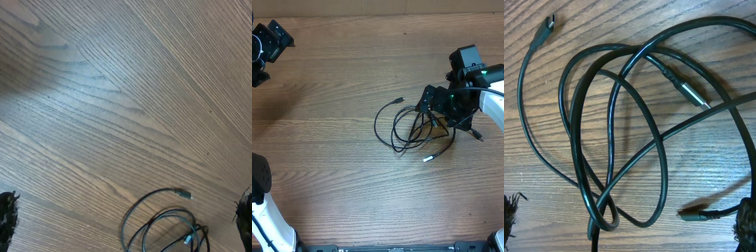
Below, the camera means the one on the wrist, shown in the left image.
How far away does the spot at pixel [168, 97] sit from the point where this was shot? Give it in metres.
About 0.359 m from the camera.
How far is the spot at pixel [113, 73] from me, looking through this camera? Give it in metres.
Close to 0.313 m.
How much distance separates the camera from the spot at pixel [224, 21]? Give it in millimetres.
About 357 mm from the camera.
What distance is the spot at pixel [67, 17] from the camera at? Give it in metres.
Depth: 0.270 m.
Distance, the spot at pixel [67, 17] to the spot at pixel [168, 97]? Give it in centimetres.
I get 18.3 cm.
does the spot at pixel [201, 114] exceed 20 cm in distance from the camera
Yep.
